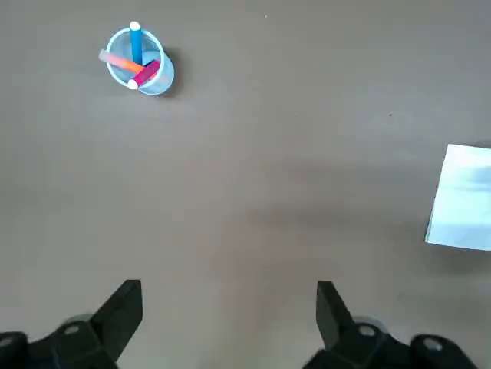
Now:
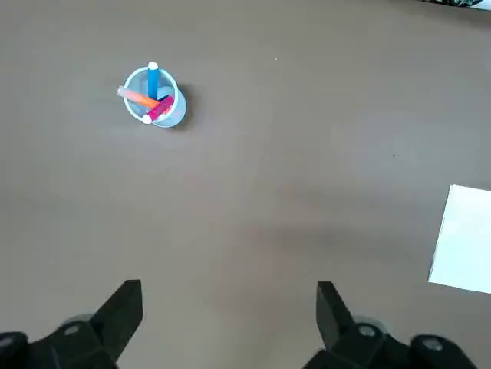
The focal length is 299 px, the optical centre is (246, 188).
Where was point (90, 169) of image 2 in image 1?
[78, 142]
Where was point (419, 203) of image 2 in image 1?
[416, 164]
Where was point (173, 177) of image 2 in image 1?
[164, 147]
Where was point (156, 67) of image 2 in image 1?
[138, 27]
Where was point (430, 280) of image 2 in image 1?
[427, 240]
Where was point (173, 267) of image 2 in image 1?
[170, 238]
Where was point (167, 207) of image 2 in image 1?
[160, 178]
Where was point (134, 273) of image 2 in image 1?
[131, 246]
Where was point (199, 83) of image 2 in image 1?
[186, 45]
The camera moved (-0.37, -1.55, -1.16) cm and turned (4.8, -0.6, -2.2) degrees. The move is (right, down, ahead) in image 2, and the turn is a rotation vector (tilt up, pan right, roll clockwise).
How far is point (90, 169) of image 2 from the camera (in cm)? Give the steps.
Same point in image 1: (78, 142)
Lens distortion: small
Corrected for the turn = (78, 142) rotated by (-4.8, 0.6, 2.2) degrees = (85, 161)
Disparity in y = 161 − 169 = -8 px, too small to triangulate
Depth ≈ 59.9 cm
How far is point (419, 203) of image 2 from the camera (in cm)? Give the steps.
Same point in image 1: (416, 164)
Lens distortion: small
Corrected for the turn = (416, 164) rotated by (-4.8, 0.6, 2.2) degrees = (420, 196)
Disparity in y = 196 − 203 = -7 px, too small to triangulate
Depth ≈ 61.2 cm
